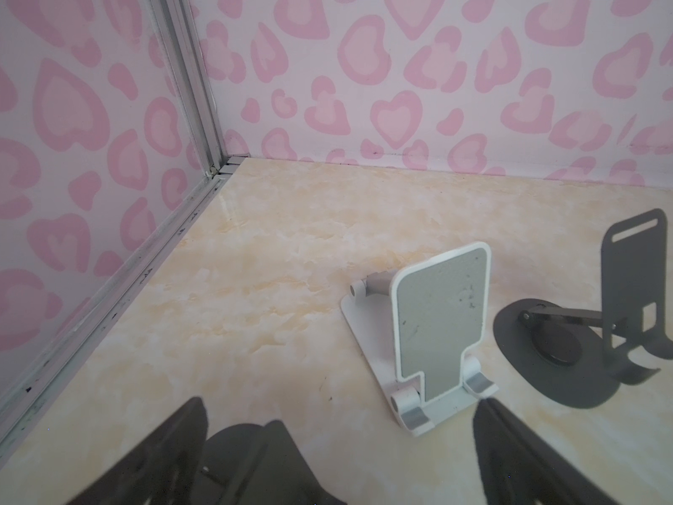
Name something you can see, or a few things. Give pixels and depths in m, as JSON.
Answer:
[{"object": "white phone stand", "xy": [440, 327], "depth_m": 0.159}, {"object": "black stand", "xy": [628, 306], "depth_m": 0.164}]

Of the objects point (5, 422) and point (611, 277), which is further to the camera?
point (5, 422)

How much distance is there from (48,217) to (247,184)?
200 millimetres

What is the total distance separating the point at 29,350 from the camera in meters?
0.258

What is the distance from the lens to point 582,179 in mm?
418

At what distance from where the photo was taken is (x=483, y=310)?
0.169 m

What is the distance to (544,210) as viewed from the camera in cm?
34.5

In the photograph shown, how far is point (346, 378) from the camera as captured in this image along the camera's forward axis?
0.203 m

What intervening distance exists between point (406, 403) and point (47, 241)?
33.9 cm

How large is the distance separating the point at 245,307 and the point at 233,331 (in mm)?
23

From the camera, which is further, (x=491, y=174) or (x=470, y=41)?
(x=491, y=174)

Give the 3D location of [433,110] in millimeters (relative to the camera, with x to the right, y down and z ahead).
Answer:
(137, -188, 397)

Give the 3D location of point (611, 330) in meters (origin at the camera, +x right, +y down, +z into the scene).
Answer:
(0.164, 0.043, 0.166)

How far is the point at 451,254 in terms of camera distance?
146 mm

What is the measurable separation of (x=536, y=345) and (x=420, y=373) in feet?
0.387

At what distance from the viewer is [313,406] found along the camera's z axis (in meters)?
0.191

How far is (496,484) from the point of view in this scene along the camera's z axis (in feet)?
0.270
